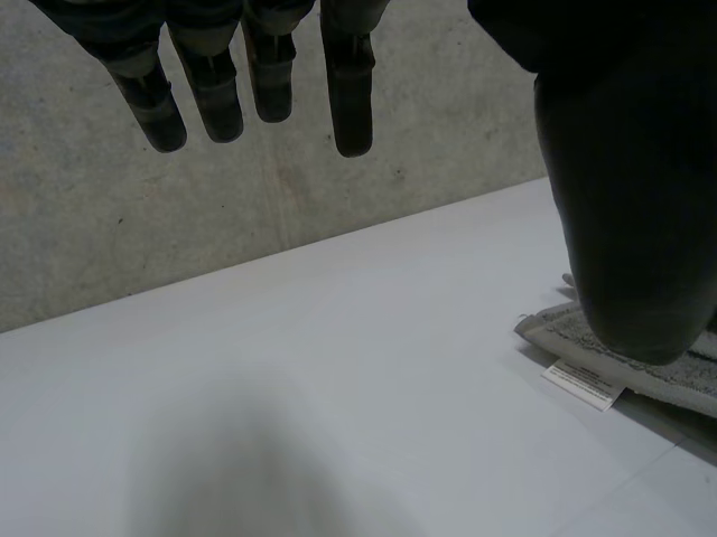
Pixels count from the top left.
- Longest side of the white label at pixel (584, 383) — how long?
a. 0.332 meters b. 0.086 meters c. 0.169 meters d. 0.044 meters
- d. 0.044 meters
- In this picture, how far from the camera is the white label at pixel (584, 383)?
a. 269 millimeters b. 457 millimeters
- a. 269 millimeters
